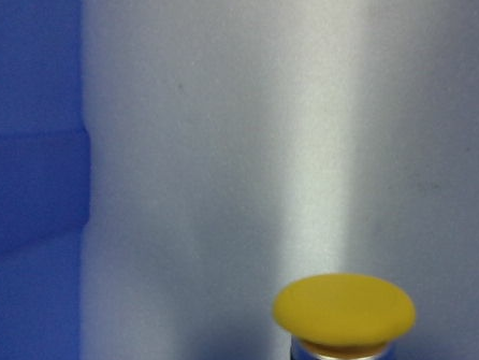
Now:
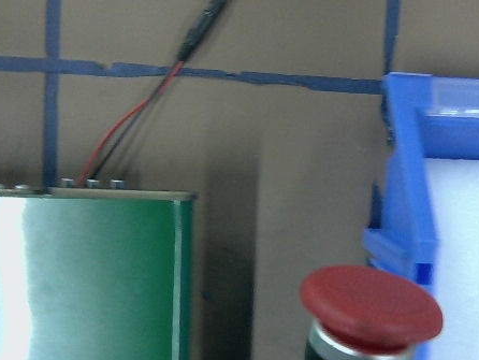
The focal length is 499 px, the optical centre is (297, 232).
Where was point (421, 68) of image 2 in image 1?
out of view
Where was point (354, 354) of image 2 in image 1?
moved
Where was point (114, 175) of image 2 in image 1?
out of view
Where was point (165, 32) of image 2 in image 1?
out of view
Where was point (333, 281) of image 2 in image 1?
moved
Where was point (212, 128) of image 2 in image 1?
out of view
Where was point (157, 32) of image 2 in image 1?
out of view
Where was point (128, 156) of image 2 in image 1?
out of view
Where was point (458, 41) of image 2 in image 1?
out of view
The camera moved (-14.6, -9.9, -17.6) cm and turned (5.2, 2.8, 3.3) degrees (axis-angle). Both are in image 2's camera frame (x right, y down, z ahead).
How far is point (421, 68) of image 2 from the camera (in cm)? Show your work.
Match in image 1: out of view, so can't triangulate
Depth by eye ≈ 36.1 cm
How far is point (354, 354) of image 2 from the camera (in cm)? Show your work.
Match in image 1: it moved, so can't triangulate
Depth by eye ≈ 13.2 cm
